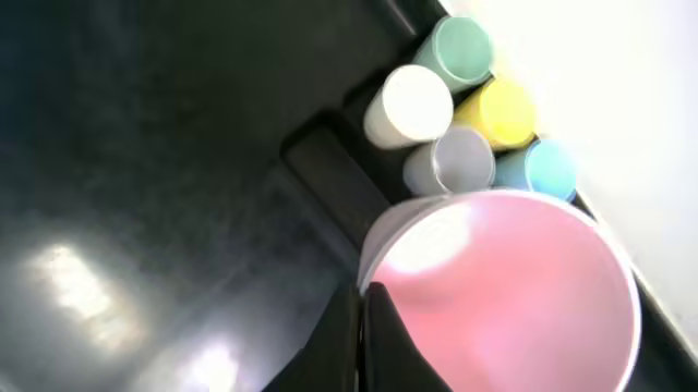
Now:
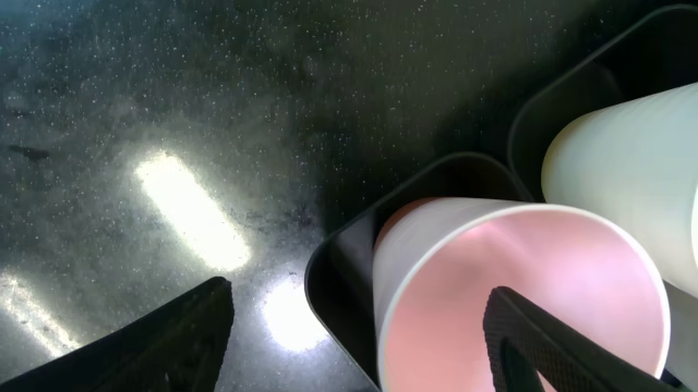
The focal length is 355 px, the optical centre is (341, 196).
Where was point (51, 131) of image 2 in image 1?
[145, 112]
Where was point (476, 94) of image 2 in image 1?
[332, 101]
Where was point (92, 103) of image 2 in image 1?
[165, 100]
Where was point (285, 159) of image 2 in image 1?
[254, 126]
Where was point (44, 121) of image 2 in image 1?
[142, 107]
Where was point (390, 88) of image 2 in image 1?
[297, 98]
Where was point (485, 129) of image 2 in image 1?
[338, 115]
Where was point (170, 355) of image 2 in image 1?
on the gripper
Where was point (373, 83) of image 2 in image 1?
[290, 96]
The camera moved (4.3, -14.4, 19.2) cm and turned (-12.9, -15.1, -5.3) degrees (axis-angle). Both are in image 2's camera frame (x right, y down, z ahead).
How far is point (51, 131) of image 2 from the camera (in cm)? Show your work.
Match in image 1: (145, 112)
Lens distortion: small
Without the rotation = (145, 112) rotated by (12.9, 15.1, 5.3) degrees = (255, 21)
Parallax in x = 255 − 51 = 204 px
Pixels from centre = 255 − 341 = -86 px
Depth = (focal length × move right − pixels from centre × move ahead) / parallax = (355 × 4.3 − (-86) × 19.2) / 204 = (1526.5 − (-1651.2)) / 204 = 3177.7 / 204 = 15.6 cm
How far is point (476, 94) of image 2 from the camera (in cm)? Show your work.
Match in image 1: (332, 101)
Lens distortion: small
Without the rotation = (332, 101) rotated by (12.9, 15.1, 5.3) degrees = (445, 7)
Parallax in y = 7 − 94 = -87 px
Pixels from centre = 7 − 196 = -189 px
Depth = (focal length × move down − pixels from centre × move ahead) / parallax = (355 × (-14.4) − (-189) × 19.2) / (-87) = (-5112 − (-3628.8)) / (-87) = -1483.2 / (-87) = 17.0 cm
